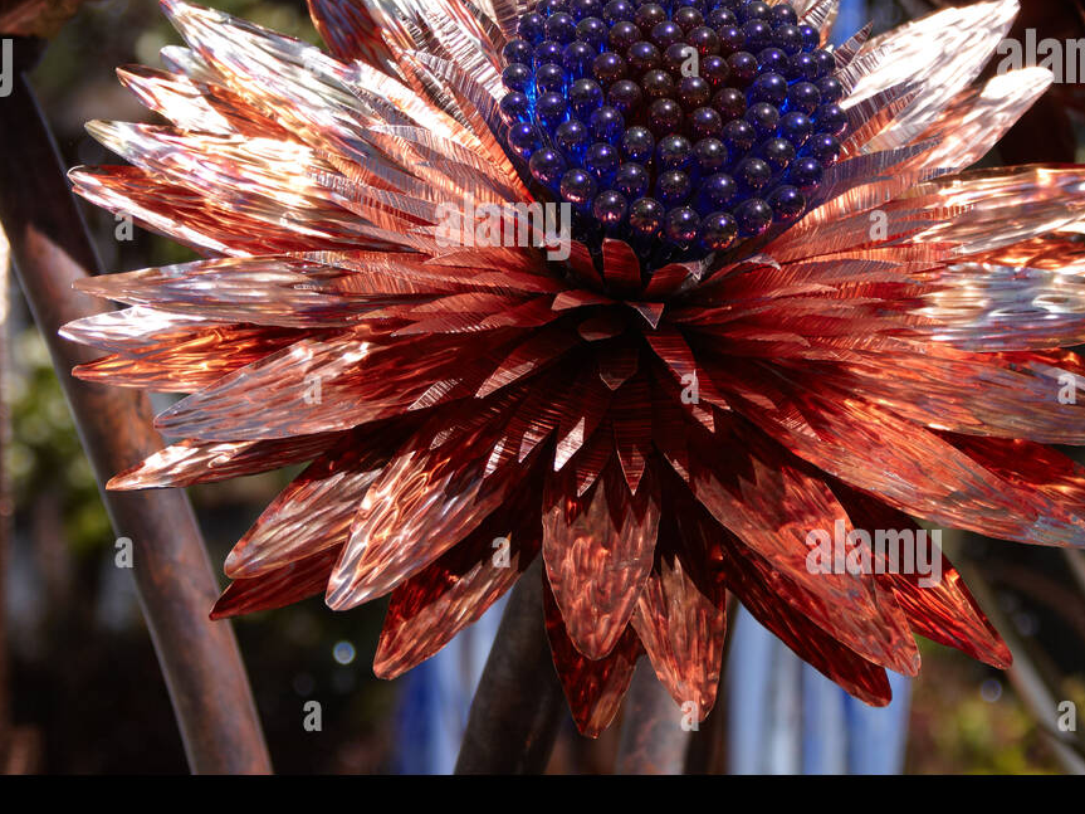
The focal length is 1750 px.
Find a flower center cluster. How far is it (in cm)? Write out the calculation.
Position in the image: (670, 110)
Opposite edges: (503, 74), (840, 146)
Span in the image = √((840 - 503)² + (146 - 74)²) = 345 px
Real span ≈ 22.2 cm
Distance from the camera = focal length · real span / span in the image = 1750 · 22.2 / 345 = 112.6 cm
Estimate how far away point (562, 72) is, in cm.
113.2
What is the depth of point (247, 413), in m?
1.027
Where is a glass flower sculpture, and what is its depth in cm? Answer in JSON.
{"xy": [621, 292], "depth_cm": 112.9}
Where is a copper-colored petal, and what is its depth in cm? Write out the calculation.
Position in the image: (684, 615)
Opposite edges: (684, 515), (687, 719)
Span in the image = √((687 - 684)² + (719 - 515)²) = 204 px
Real span ≈ 12.5 cm
Distance from the camera = focal length · real span / span in the image = 1750 · 12.5 / 204 = 107.2 cm
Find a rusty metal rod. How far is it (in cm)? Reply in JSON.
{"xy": [115, 434], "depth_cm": 126.5}
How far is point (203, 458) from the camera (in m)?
1.075
